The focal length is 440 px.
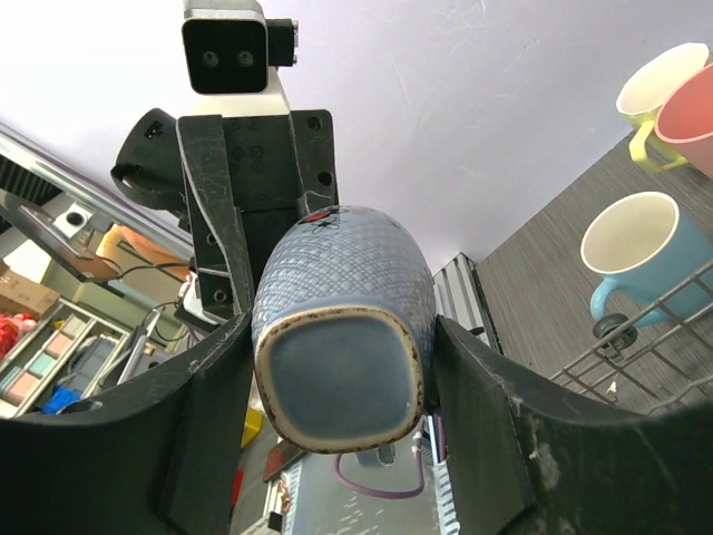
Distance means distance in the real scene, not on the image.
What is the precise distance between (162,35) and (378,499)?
0.708m

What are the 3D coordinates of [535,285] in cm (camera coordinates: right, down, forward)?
(24.6, 1.8, 58.1)

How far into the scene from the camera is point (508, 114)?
644 millimetres

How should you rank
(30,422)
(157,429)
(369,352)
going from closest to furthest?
(30,422), (157,429), (369,352)

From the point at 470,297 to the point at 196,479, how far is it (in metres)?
0.630

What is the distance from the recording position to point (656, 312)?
1.210 feet

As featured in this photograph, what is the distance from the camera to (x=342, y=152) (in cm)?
69.1

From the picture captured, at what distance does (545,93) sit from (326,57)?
317 millimetres

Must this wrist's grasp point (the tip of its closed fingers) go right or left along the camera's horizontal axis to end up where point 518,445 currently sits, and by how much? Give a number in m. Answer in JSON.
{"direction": "right", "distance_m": 0.029}

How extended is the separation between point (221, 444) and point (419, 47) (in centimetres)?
61.8

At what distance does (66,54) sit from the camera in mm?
618

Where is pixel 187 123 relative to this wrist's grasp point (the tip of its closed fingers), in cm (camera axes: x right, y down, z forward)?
(-7.5, -8.9, 5.8)

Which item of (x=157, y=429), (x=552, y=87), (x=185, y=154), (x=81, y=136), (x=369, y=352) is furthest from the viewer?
(x=81, y=136)

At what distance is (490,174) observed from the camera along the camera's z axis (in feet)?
2.290

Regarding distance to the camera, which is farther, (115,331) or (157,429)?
(115,331)

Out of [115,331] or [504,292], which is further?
[115,331]

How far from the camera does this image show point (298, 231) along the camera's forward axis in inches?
5.80

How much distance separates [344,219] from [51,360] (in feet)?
14.438

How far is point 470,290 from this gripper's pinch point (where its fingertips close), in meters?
0.577

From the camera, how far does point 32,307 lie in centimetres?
382.2

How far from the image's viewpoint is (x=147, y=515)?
0.075m

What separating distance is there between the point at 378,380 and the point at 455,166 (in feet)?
2.080

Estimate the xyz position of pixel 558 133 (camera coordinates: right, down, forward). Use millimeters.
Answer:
(314, -210, 655)

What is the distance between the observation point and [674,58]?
0.428 m

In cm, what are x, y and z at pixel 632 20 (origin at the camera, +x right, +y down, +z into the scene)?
(37.0, -33.1, 56.8)

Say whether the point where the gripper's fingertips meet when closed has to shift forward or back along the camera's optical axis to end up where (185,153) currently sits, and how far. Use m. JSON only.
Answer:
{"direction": "forward", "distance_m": 0.055}

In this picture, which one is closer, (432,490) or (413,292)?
(413,292)
